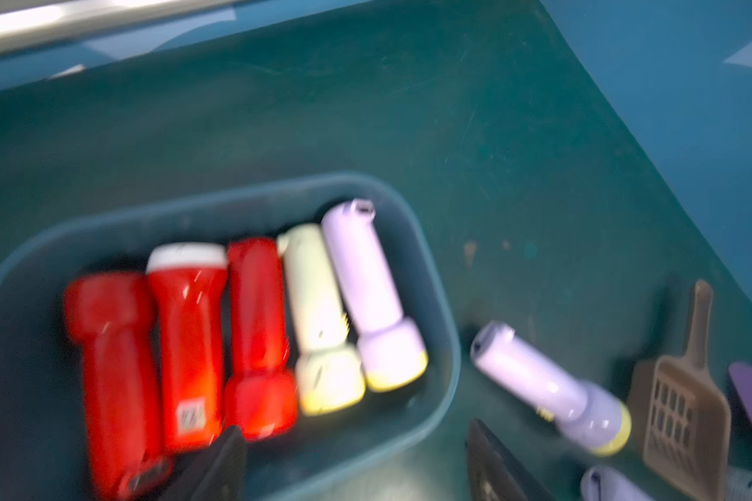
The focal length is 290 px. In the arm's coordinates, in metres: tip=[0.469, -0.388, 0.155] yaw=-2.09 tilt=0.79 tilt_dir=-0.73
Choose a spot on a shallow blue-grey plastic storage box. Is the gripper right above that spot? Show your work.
Shallow blue-grey plastic storage box: at (25, 362)
Where the gripper would land: (323, 382)
Error right in the image: about -0.157 m
Error up in the image: about 0.013 m
Image right, in the arm's axes = (cos(yaw), sin(yaw)) = (cos(-2.09), sin(-2.09)) = (-0.496, -0.868)
Image up, in the arm's axes = (-sin(yaw), cos(yaw)) = (0.868, -0.496)
Move = error right * image right + error up * image up = -0.157 * (-0.496, -0.868) + 0.013 * (0.868, -0.496) = (0.089, 0.130) m
New position = tip + move = (0.469, -0.388) + (0.089, 0.130) = (0.558, -0.258) m
Length of the move = sqrt(0.089^2 + 0.130^2) = 0.158 m
Lined up (within 0.02 m)? 0.158 >= 0.02, so no
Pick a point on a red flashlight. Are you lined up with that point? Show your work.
Red flashlight: at (107, 301)
Where the gripper would land: (323, 382)
Error right in the image: about -0.127 m
Error up in the image: about 0.044 m
Image right, in the arm's axes = (cos(yaw), sin(yaw)) = (cos(-2.09), sin(-2.09)) = (-0.496, -0.868)
Image up, in the arm's axes = (-sin(yaw), cos(yaw)) = (0.868, -0.496)
Move = error right * image right + error up * image up = -0.127 * (-0.496, -0.868) + 0.044 * (0.868, -0.496) = (0.101, 0.088) m
New position = tip + move = (0.469, -0.388) + (0.101, 0.088) = (0.570, -0.300) m
Length of the move = sqrt(0.101^2 + 0.088^2) = 0.134 m
Lined up (within 0.02 m)? 0.134 >= 0.02, so no
